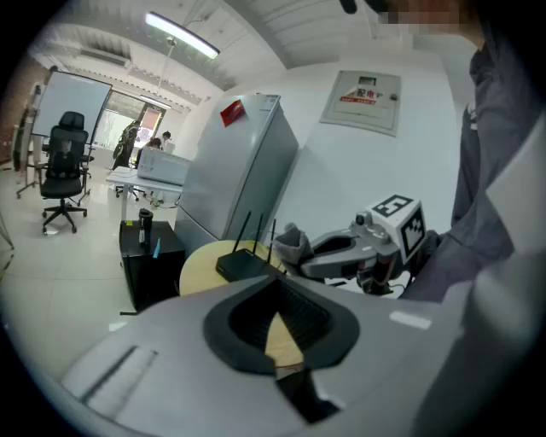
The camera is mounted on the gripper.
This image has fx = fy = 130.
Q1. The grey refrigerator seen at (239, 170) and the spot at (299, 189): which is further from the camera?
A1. The spot at (299, 189).

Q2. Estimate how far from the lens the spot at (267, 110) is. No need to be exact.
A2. 54 centimeters.

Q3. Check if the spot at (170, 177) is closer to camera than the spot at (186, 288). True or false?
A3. False.

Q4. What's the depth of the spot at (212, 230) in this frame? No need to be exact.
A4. 67 centimeters.

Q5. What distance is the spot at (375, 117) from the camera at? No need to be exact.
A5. 51 centimeters.

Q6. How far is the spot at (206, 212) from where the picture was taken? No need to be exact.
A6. 69 centimeters.

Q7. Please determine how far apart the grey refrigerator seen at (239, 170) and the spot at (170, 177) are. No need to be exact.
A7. 75 centimeters.

